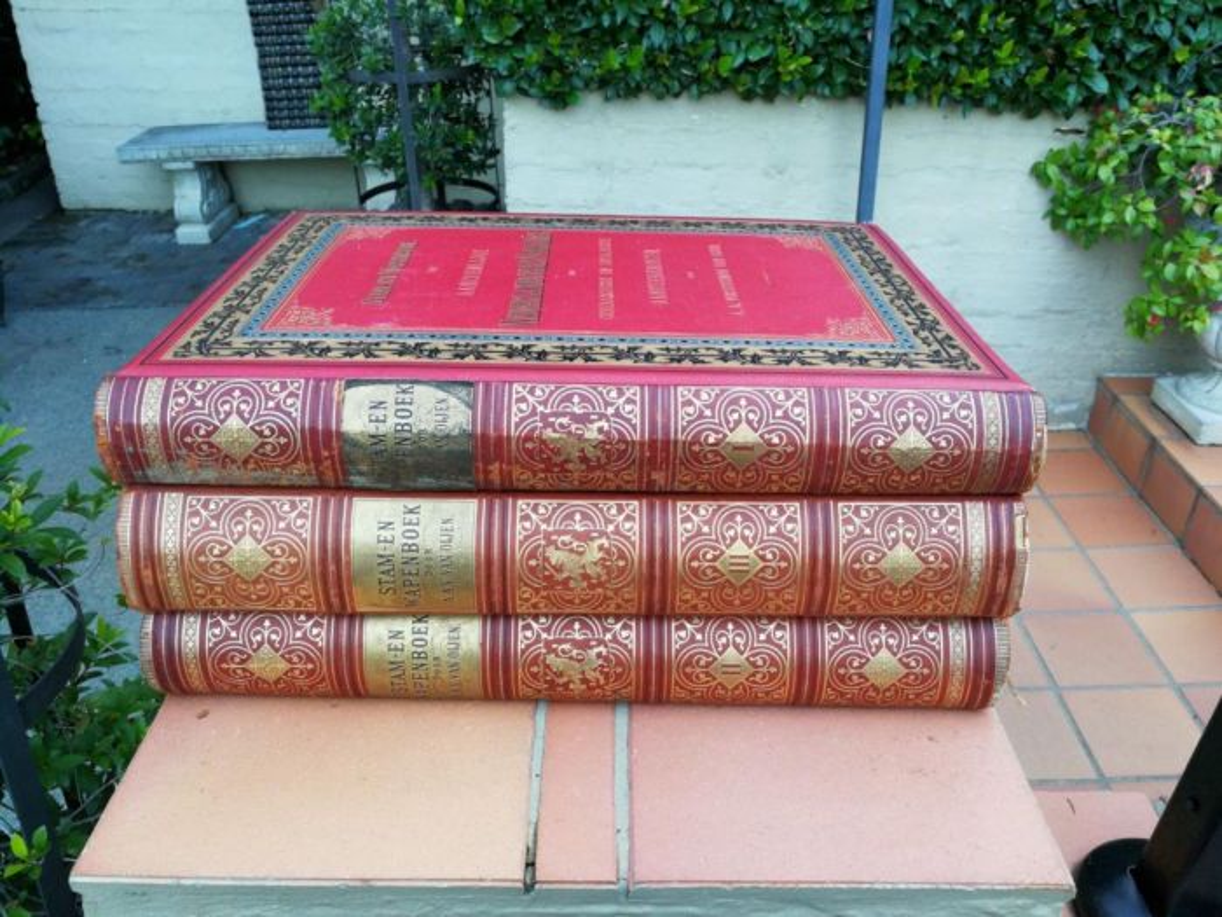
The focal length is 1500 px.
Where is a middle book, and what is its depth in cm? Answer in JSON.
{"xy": [571, 551], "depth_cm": 59.2}
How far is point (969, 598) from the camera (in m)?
0.605
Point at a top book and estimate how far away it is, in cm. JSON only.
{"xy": [571, 367], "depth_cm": 59.7}
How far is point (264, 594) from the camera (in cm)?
60.3
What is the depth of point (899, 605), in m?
0.606
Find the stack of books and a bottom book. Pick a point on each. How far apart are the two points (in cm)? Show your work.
Stack of books: at (571, 465), depth ≈ 58.4 cm
Bottom book: at (587, 661), depth ≈ 62.0 cm
Difference in the image plane ≈ 8.1 cm
Depth difference = 62.0 - 58.4 = 3.6 cm
Total distance = √(difference in the image plane² + depth difference²) = √(8.1² + 3.6²) = 8.9 cm
